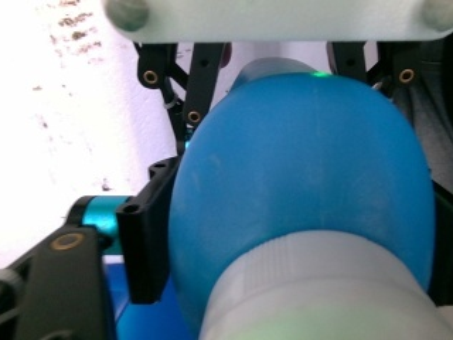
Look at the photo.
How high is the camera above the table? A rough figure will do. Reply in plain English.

The lens's height over the table is 27 cm.

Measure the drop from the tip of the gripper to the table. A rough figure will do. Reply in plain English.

The fingertips are 17 cm off the table.

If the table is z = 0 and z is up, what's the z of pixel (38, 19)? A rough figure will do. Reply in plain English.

Relative to the table, the height of pixel (38, 19) is 0 cm.

